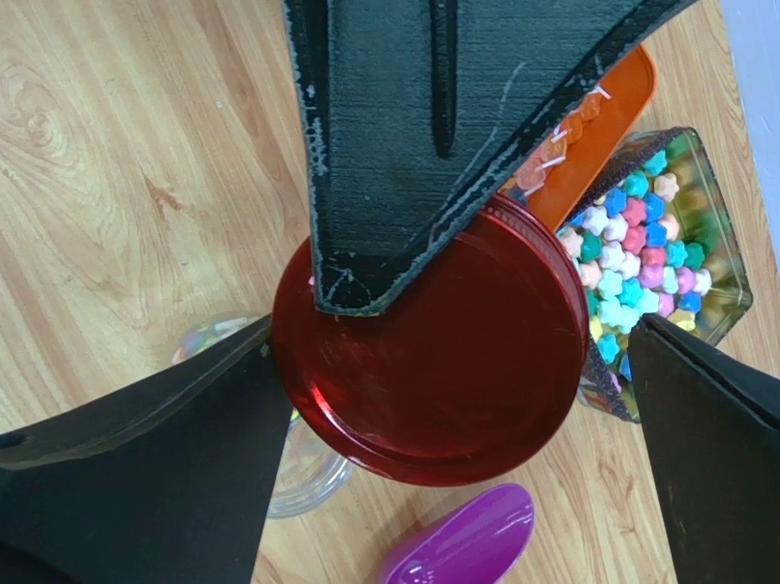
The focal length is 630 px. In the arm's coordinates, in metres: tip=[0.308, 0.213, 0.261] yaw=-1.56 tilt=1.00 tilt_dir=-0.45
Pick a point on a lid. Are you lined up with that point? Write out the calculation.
Lid: at (435, 356)
Going straight down, the gripper lands at: (462, 323)
Offset right in the picture ≈ -0.021 m
Offset up in the picture ≈ -0.002 m
Picture right, in the arm's axes = (cos(yaw), sin(yaw)) = (cos(-1.56), sin(-1.56)) = (0.011, -1.000)
Picture up, in the arm's axes = (-sin(yaw), cos(yaw)) = (1.000, 0.011)
Move = offset right · picture right + offset up · picture up = -0.021 · (0.011, -1.000) + (-0.002) · (1.000, 0.011) = (-0.002, 0.021) m
New position = tip + move = (0.308, 0.213) + (-0.002, 0.021) = (0.306, 0.234) m
Length of the move = √((-0.002)² + 0.021²) = 0.021 m
Lined up (within 0.02 m)? 0.021 ≥ 0.02, so no
